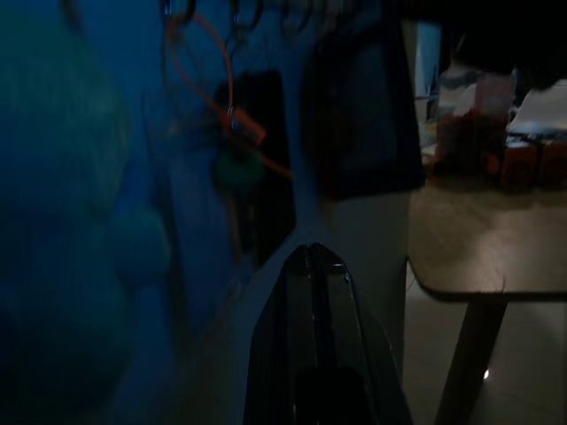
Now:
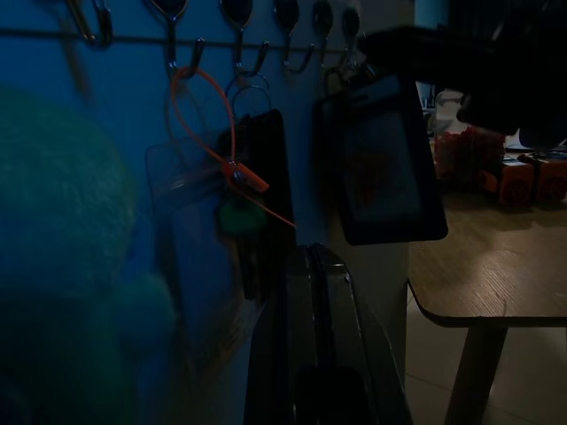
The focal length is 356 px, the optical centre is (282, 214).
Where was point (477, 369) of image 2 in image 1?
[475, 346]
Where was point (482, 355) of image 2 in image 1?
[480, 332]
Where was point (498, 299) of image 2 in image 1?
[497, 275]
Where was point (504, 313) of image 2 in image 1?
[503, 288]
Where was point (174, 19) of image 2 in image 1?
out of view
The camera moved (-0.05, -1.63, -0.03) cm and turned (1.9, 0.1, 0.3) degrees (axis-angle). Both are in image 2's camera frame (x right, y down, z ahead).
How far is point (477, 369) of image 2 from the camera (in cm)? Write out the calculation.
In image 1: (475, 346)
Lens distortion: small
Without the rotation = (475, 346) rotated by (-1.9, -0.1, -0.3) degrees = (477, 358)
Shift in y = 358 - 369 = -11 px
Pixels from centre = 358 - 214 = 144 px
Depth = (focal length · move down - pixels from centre · move ahead) / shift = (356 · (-1.63) - 144 · (-0.03)) / (-11) = (-580.28 - (-4.32)) / (-11) = -575.96 / (-11) = 52.4 cm
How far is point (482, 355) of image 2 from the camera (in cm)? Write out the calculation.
In image 1: (480, 332)
Lens distortion: small
Without the rotation = (480, 332) rotated by (-1.9, -0.1, -0.3) degrees = (482, 344)
Shift in y = 344 - 355 = -11 px
Pixels from centre = 344 - 214 = 130 px
Depth = (focal length · move down - pixels from centre · move ahead) / shift = (356 · (-1.63) - 130 · (-0.03)) / (-11) = (-580.28 - (-3.9)) / (-11) = -576.38 / (-11) = 52.4 cm
